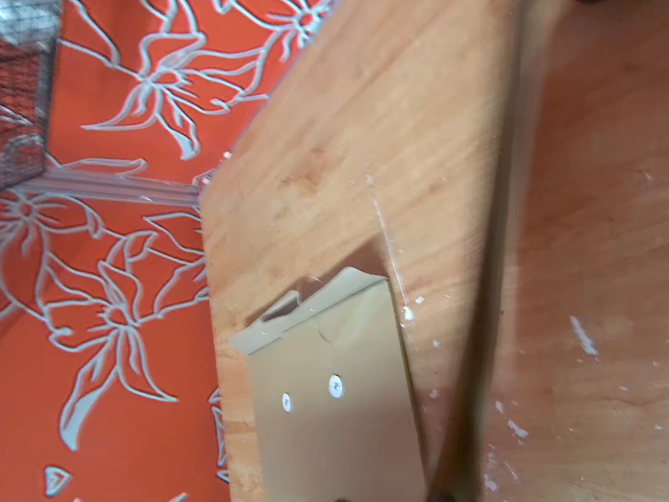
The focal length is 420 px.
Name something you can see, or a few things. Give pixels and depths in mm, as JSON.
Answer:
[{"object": "separate brown sheet", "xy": [502, 207], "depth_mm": 316}]

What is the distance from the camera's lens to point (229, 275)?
75.2cm

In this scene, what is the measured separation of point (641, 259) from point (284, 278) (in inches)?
17.44

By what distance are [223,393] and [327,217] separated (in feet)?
1.414

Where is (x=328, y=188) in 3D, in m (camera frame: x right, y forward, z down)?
(-0.004, 0.514, -0.069)

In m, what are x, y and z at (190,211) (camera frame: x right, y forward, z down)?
(-0.310, 0.987, -0.078)

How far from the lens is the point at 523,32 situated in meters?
0.311

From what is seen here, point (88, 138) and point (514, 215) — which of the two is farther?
point (88, 138)

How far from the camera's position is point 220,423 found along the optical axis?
882 millimetres

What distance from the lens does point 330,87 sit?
520mm

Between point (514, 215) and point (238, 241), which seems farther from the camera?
point (238, 241)

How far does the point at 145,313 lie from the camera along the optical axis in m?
0.886

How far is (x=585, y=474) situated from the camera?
25.1 centimetres

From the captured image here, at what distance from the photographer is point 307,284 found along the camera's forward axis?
21.47 inches

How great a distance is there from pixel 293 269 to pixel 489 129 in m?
0.324

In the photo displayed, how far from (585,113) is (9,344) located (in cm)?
89.5

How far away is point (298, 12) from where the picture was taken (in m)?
0.579

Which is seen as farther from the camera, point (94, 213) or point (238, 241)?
point (94, 213)
